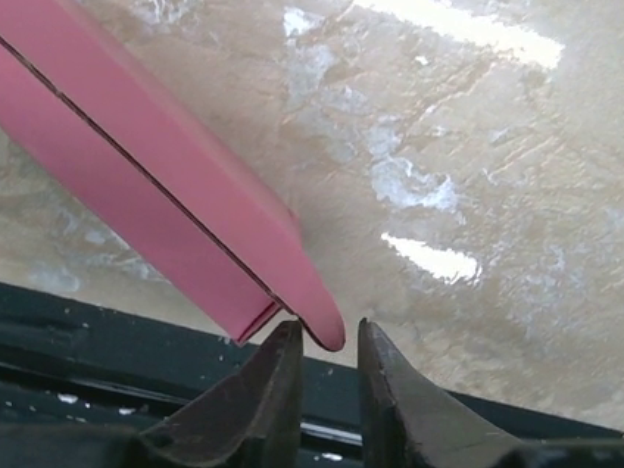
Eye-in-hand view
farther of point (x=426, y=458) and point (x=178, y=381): point (x=178, y=381)
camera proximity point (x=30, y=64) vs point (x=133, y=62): point (x=30, y=64)
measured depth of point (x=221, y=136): 21.6 centimetres
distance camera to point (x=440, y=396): 9.3 centimetres
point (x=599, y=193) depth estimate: 22.5 centimetres
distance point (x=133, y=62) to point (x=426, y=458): 18.0 centimetres
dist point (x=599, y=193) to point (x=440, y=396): 16.7 centimetres
